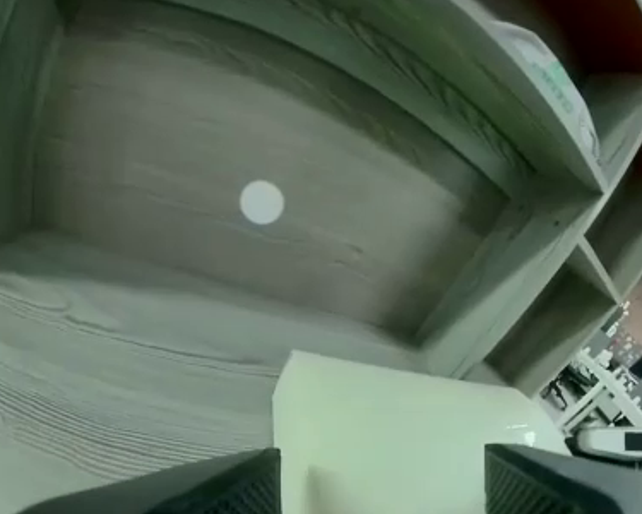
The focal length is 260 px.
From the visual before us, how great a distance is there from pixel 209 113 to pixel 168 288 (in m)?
0.190

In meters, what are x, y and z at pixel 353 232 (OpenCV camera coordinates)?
(0.040, -0.032, 0.329)

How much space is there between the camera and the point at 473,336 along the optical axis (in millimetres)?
292

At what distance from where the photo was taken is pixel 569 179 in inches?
8.93

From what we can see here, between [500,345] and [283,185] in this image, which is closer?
[283,185]

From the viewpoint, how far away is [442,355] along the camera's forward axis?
0.329m

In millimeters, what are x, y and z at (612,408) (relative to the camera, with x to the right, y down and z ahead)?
(3389, 1622, 1465)

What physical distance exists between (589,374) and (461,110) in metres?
3.261

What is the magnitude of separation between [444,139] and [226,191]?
254 millimetres

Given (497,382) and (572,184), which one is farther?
(497,382)

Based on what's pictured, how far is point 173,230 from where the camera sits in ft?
1.003

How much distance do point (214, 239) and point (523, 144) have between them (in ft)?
1.263

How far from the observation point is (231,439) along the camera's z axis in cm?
16.9

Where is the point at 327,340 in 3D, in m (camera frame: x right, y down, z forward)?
(0.007, 0.106, 0.321)

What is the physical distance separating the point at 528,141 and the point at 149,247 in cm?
45.9

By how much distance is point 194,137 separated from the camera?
271 millimetres

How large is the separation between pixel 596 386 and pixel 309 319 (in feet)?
7.966

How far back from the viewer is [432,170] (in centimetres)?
30.1

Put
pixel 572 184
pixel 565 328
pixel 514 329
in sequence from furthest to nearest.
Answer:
pixel 514 329
pixel 565 328
pixel 572 184

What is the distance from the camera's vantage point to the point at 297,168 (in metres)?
0.294

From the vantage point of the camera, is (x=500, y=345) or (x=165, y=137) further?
(x=500, y=345)

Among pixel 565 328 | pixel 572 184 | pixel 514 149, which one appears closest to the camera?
pixel 572 184

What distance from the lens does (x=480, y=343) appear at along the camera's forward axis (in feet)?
0.911
